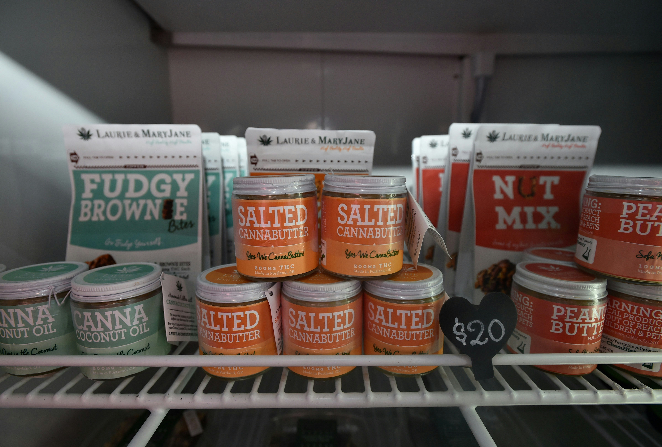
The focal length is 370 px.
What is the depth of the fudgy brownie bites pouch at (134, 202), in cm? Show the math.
Endpoints: (182, 124), (183, 278)
True span ≈ 14.7 cm
Span in pixels = √((183 - 182)² + (278 - 124)²) = 154 px
Distance = focal length · true span / span in pixels = 370 · 14.7 / 154 = 35.3 cm
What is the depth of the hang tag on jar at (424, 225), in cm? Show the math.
Endpoints: (408, 191), (451, 258)
True span ≈ 5.7 cm
Span in pixels = √((451 - 408)² + (258 - 191)²) = 80 px
Distance = focal length · true span / span in pixels = 370 · 5.7 / 80 = 26.4 cm
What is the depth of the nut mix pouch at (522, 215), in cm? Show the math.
Endpoints: (532, 124), (508, 294)
True span ≈ 16.5 cm
Span in pixels = √((532 - 508)² + (294 - 124)²) = 172 px
Distance = focal length · true span / span in pixels = 370 · 16.5 / 172 = 35.5 cm
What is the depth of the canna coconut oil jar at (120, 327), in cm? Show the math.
Endpoints: (119, 263), (119, 377)
True span ≈ 8.1 cm
Span in pixels = 377 - 263 = 114 px
Distance = focal length · true span / span in pixels = 370 · 8.1 / 114 = 26.3 cm
